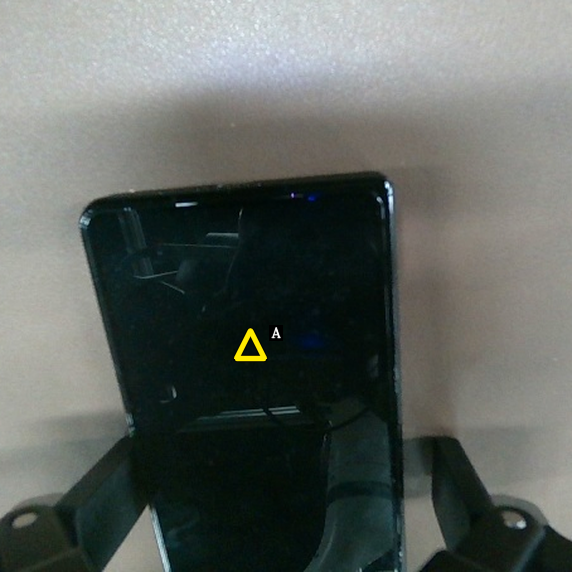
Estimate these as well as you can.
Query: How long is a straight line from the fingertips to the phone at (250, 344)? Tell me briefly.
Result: About 2.5 in from the phone at (250, 344).
